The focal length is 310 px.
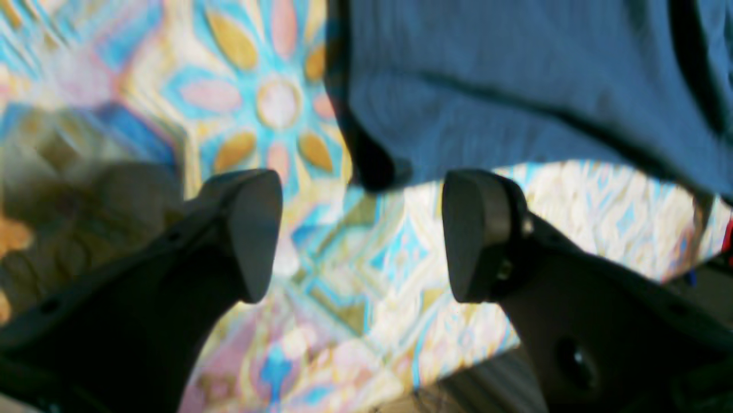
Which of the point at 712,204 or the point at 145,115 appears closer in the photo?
the point at 145,115

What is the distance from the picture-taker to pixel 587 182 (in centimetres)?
22.7

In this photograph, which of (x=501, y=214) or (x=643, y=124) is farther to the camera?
(x=643, y=124)

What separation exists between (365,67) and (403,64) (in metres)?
0.018

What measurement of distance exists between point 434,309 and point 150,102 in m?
0.160

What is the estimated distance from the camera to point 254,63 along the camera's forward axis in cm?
10.0

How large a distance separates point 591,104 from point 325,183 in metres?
0.185

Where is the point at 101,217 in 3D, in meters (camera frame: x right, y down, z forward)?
(-0.081, 0.002, 0.092)

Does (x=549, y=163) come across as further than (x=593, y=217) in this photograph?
No

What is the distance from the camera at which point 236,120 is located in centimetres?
10.2

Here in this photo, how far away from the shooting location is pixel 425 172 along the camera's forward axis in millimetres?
145

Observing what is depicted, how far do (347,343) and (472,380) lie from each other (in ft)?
0.771

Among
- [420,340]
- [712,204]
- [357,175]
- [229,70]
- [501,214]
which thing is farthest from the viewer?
[712,204]

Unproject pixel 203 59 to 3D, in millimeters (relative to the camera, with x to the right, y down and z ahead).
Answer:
(-51, -45, 93)

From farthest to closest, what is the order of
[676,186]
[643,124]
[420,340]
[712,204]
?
1. [712,204]
2. [676,186]
3. [643,124]
4. [420,340]

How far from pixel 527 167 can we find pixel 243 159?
0.162 m

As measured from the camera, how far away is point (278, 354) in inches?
5.31

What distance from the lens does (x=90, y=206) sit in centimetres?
9.0

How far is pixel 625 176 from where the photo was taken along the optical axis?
249 mm

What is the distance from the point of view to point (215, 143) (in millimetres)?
101

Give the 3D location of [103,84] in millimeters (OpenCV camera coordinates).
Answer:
(-73, -34, 84)

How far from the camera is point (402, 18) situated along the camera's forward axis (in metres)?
0.118
